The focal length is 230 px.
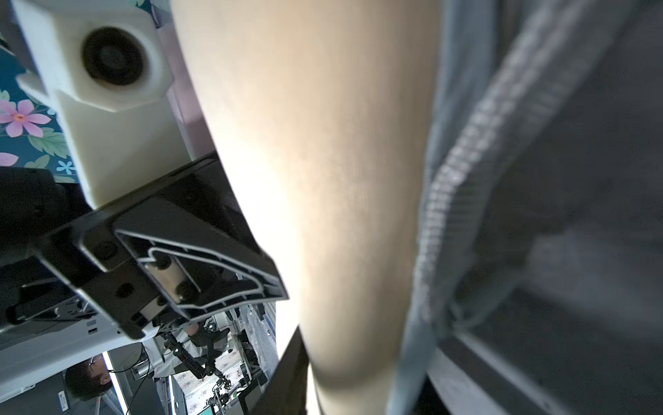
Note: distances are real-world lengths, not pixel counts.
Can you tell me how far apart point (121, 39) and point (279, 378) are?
0.12 m

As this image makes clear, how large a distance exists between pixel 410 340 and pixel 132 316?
0.14 metres

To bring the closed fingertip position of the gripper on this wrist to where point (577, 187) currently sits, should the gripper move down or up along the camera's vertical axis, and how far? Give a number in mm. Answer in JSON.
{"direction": "up", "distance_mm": 53}

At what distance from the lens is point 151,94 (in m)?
0.09

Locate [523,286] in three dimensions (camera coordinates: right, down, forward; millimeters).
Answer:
(47, 20, 60)

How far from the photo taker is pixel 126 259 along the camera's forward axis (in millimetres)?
112

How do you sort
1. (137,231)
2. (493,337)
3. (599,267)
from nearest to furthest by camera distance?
(599,267)
(493,337)
(137,231)

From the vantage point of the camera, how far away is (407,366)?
0.07 meters

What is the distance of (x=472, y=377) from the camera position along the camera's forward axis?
8.2 cm

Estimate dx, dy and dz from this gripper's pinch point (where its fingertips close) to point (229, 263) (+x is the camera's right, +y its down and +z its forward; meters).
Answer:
(-0.056, -0.023, 0.017)

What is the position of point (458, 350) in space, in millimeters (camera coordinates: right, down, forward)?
(42, 50, 84)

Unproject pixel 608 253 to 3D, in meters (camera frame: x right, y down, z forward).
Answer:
(0.052, 0.009, 0.045)

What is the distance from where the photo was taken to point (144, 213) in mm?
112

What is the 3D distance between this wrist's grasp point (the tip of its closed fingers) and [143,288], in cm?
10.7

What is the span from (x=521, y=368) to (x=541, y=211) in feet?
0.15

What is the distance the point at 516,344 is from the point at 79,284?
0.18 meters

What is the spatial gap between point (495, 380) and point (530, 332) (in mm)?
25

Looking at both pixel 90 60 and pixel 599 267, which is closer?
pixel 599 267

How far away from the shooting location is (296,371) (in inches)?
2.68

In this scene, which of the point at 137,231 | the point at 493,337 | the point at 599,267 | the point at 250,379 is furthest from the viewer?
the point at 250,379

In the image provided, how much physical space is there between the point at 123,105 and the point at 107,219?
2.05 inches

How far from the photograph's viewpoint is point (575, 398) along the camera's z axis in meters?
0.06

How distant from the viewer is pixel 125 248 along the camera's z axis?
11.0 centimetres

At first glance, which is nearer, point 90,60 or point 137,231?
point 90,60

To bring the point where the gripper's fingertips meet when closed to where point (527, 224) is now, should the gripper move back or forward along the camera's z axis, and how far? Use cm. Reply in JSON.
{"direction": "back", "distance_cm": 4.0}

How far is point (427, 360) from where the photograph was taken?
0.230 ft

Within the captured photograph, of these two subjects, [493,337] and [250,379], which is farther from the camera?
[250,379]
